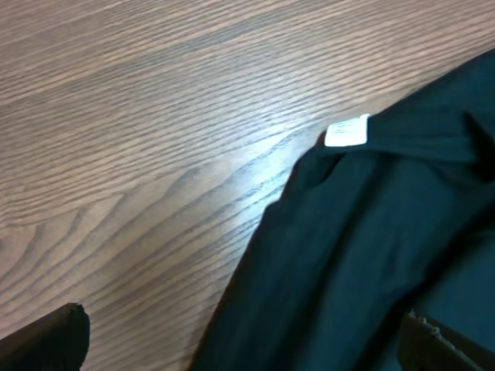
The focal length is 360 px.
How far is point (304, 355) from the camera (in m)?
0.234
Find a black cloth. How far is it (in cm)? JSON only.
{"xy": [431, 220], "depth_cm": 25.8}
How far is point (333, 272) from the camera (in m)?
0.244
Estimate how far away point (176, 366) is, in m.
0.252
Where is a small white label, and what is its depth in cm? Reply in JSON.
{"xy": [346, 133], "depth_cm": 24.8}
